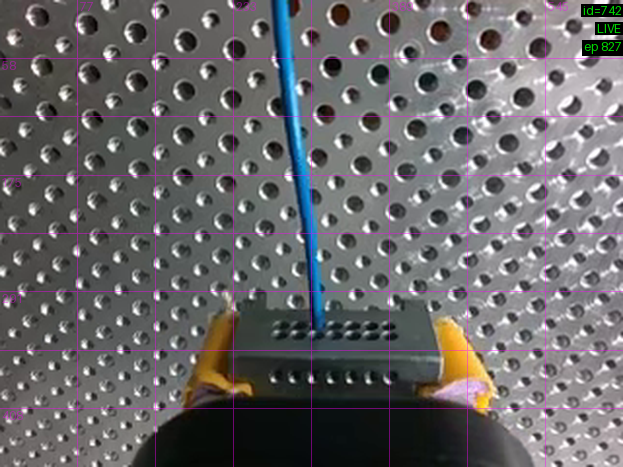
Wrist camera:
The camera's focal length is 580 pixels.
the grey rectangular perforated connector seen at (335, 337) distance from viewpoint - 4.7 inches
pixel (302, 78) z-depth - 9.7 inches
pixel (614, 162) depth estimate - 10.0 inches
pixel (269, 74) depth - 9.7 inches
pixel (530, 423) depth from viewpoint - 13.2 inches
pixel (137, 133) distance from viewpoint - 10.5 inches
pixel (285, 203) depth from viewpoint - 10.9 inches
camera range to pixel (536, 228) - 10.7 inches
